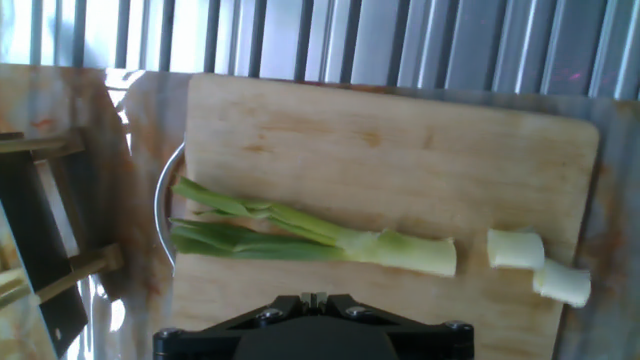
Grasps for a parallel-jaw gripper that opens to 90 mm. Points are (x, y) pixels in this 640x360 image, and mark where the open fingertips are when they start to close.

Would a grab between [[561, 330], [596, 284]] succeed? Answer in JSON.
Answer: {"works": false, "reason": "slips"}

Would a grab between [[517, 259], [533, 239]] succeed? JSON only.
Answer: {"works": false, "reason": "too_narrow"}

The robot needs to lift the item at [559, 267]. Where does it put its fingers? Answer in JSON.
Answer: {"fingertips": [[513, 306], [535, 207]]}

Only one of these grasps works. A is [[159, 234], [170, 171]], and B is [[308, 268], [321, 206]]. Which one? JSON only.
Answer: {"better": "B", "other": "slips"}

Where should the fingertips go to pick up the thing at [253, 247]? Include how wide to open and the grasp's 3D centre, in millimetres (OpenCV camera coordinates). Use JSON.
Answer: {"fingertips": [[303, 272], [320, 201]], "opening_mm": 65, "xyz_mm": [-10, 53, 386]}

